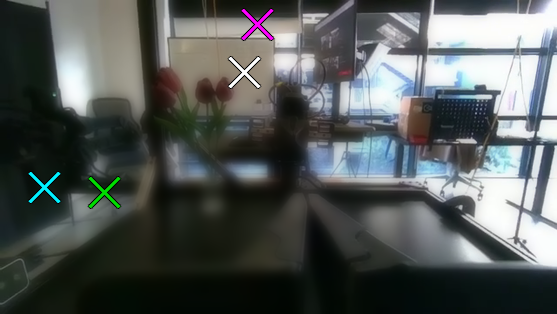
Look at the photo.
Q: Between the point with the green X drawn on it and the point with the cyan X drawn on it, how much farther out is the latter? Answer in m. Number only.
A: 1.53
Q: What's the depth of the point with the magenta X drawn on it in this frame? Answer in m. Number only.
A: 3.61
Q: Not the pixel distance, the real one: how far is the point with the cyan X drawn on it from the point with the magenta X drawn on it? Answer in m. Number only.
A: 2.85
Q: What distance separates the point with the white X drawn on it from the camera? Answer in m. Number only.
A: 3.33
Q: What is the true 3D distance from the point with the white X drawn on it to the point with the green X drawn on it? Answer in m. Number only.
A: 2.75
